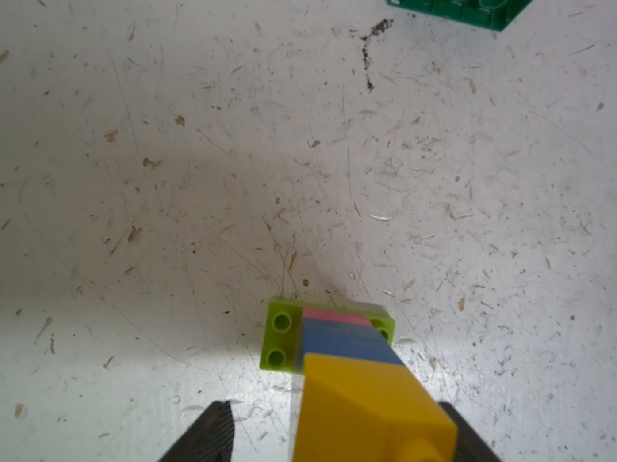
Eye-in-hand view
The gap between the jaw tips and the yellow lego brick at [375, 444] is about 0.039 m.
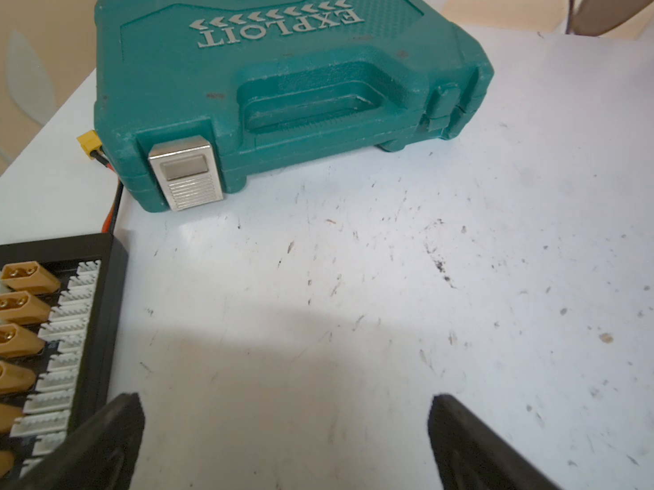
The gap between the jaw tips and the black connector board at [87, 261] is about 0.123 m.
